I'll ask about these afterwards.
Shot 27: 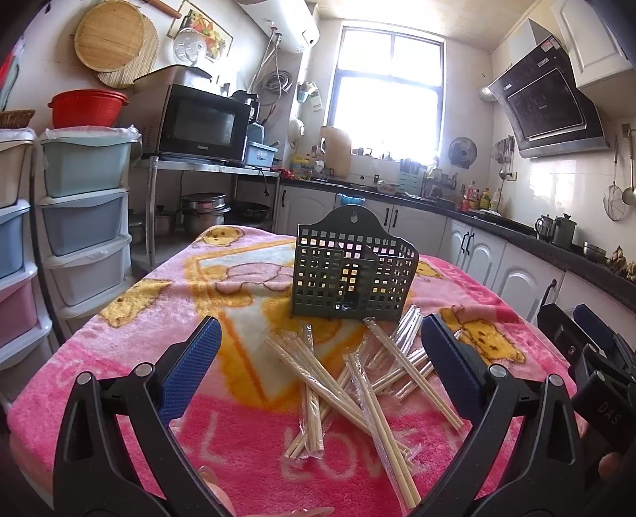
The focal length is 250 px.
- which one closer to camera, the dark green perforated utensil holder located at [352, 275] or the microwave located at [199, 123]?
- the dark green perforated utensil holder
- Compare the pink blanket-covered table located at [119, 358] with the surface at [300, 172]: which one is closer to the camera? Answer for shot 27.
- the pink blanket-covered table located at [119, 358]
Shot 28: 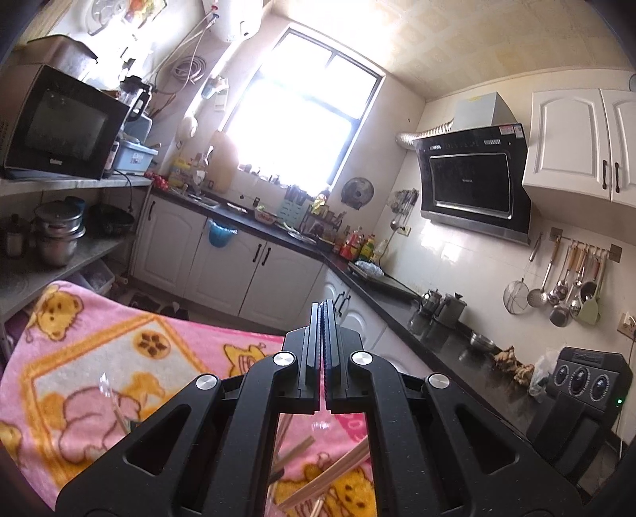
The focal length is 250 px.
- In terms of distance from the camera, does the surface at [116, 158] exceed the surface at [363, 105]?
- no
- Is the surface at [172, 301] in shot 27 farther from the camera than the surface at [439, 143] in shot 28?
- no
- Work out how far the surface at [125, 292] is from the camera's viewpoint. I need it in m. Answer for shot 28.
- 1.249 meters
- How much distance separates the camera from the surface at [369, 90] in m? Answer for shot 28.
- 2.104 meters
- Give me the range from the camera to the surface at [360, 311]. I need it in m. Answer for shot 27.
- 0.353 meters
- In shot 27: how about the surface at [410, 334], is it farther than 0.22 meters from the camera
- yes
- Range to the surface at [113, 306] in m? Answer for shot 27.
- 0.259 meters
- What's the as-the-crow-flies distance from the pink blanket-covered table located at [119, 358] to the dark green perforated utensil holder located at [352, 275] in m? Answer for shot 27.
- 0.322 meters
